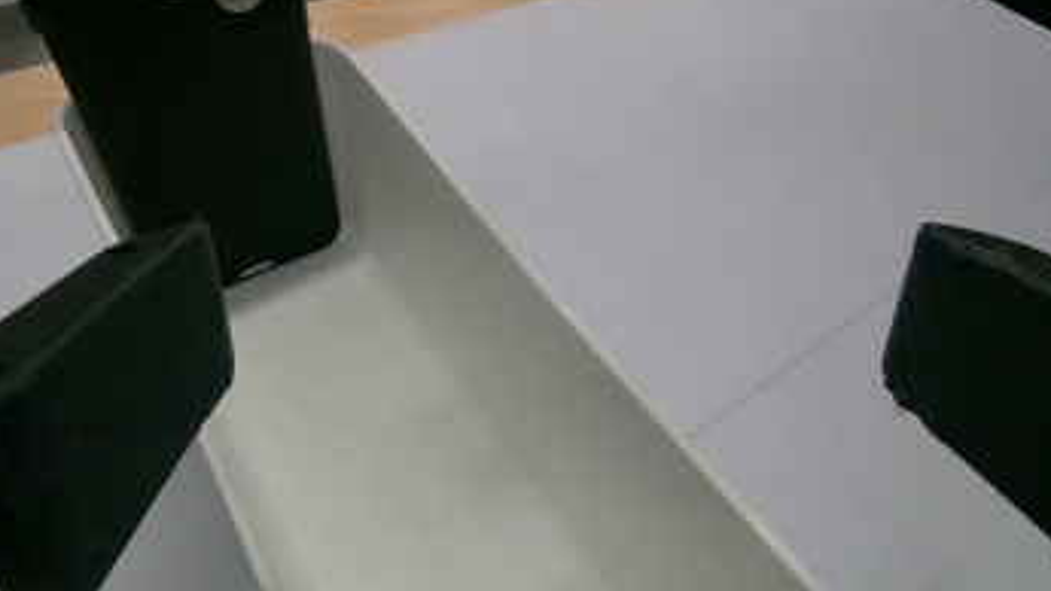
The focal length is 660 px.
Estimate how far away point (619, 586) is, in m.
0.213
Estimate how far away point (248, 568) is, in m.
0.217
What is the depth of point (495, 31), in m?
0.432
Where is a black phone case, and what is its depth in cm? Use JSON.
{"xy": [190, 77], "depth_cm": 21.8}
